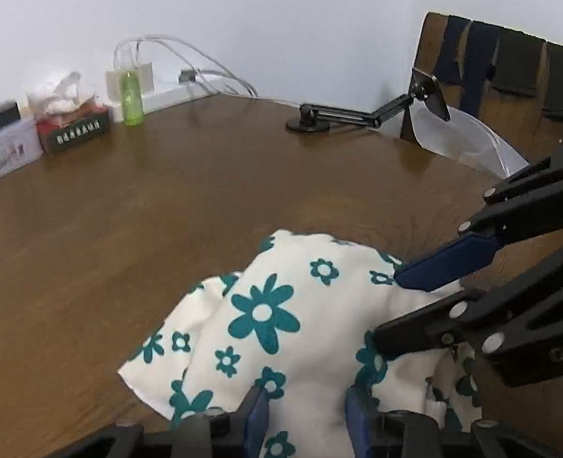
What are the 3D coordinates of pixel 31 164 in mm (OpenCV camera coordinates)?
(-368, -111, 511)

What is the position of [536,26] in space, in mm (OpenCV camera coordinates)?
(627, -560, 789)

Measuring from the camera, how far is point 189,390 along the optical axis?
0.160 meters

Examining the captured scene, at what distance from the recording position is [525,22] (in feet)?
2.652

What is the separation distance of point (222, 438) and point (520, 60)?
0.877m

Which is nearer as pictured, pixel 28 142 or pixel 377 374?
pixel 377 374

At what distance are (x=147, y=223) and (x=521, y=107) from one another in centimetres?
74.5

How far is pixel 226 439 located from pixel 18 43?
664 mm

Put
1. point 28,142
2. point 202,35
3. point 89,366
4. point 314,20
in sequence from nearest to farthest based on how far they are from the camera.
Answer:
point 89,366 → point 28,142 → point 202,35 → point 314,20

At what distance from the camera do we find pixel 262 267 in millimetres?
170

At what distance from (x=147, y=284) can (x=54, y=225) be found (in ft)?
0.516

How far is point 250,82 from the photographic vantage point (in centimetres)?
83.1

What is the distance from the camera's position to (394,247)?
31.6 cm

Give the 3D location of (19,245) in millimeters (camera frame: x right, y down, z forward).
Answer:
(-257, 4, 336)

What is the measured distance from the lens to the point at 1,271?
30.4cm

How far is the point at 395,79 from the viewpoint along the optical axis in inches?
44.66

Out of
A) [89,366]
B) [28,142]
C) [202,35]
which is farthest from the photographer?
[202,35]

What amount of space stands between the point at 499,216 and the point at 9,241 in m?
0.415

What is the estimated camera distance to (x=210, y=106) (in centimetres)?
64.9

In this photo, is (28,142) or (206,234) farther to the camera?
(28,142)

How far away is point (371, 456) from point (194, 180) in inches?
14.19

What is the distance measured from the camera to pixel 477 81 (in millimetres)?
765

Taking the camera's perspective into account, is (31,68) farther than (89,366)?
Yes
